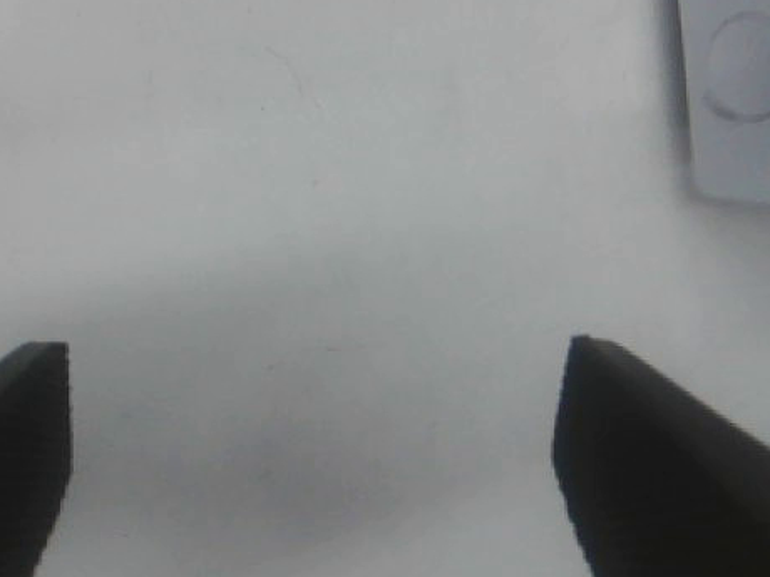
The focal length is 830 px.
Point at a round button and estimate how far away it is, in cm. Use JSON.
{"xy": [747, 84], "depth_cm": 29.4}
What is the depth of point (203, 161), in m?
0.28
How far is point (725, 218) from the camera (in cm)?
37.0
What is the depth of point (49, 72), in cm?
25.8
